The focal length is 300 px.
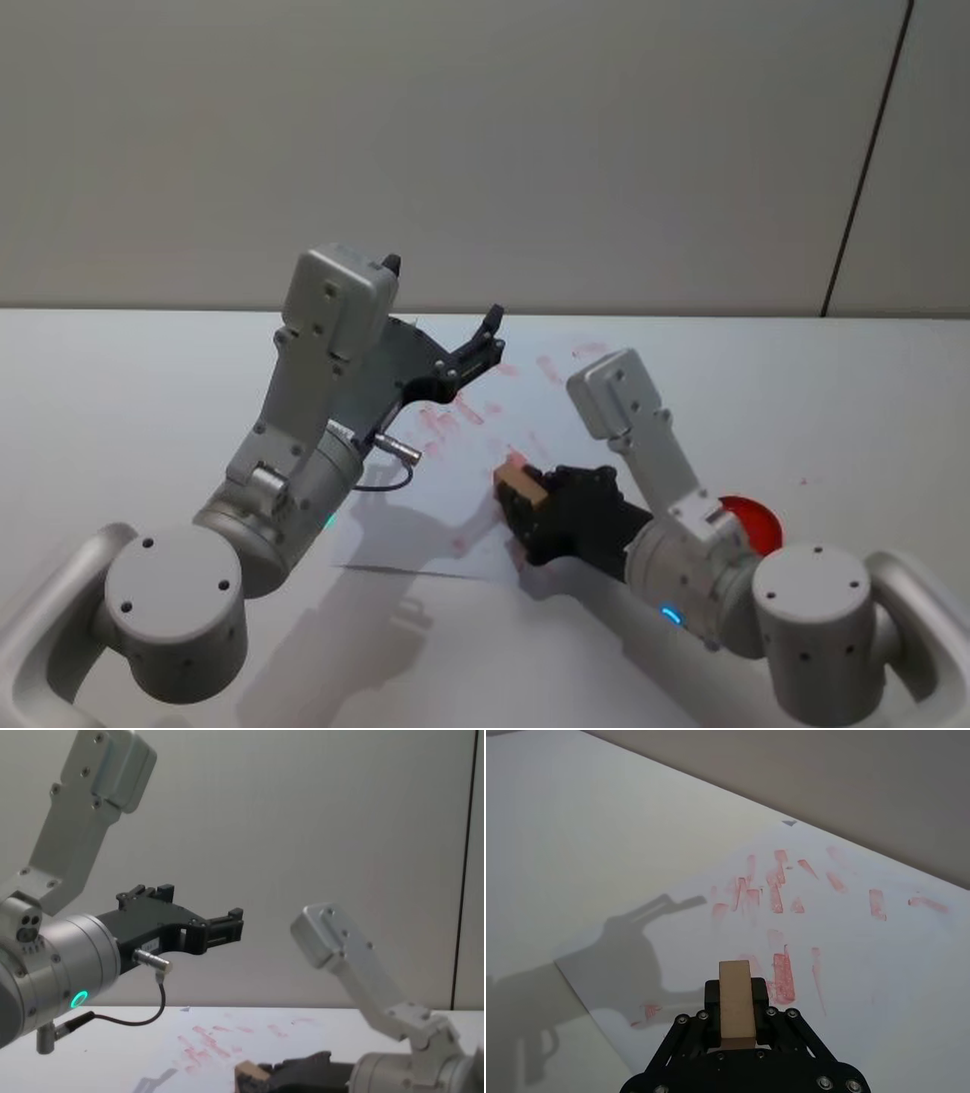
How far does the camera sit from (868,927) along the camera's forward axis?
256 millimetres

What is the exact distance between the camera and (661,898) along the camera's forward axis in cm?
27.0

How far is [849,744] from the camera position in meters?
0.291

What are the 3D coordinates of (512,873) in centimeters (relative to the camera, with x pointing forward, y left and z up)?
(28.5, 20.7, 3.6)

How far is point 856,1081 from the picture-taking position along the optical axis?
0.097 meters

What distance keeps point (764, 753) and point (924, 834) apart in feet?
0.654

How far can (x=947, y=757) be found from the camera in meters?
0.249

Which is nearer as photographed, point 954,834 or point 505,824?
point 954,834

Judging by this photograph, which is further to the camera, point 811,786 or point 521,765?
point 521,765

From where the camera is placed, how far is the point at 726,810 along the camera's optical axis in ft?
1.241

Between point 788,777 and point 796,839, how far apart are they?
0.081m

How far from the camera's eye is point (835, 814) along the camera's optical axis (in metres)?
0.342

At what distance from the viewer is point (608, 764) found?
0.466 meters

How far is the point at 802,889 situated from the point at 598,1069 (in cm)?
21.7

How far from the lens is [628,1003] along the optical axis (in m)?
0.201

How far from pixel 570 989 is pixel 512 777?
1.278 ft

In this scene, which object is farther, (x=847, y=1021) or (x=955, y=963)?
(x=955, y=963)

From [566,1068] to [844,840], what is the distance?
1.092ft

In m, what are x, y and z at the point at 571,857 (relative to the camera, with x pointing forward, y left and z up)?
(0.307, 0.160, 0.056)

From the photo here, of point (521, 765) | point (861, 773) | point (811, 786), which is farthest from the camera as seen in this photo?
point (521, 765)

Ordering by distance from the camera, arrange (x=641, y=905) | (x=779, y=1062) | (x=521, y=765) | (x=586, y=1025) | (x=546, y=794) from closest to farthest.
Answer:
(x=779, y=1062) < (x=586, y=1025) < (x=641, y=905) < (x=546, y=794) < (x=521, y=765)

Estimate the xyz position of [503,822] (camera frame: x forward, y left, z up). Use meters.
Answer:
(0.346, 0.262, 0.105)

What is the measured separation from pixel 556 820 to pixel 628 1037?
29.0 centimetres
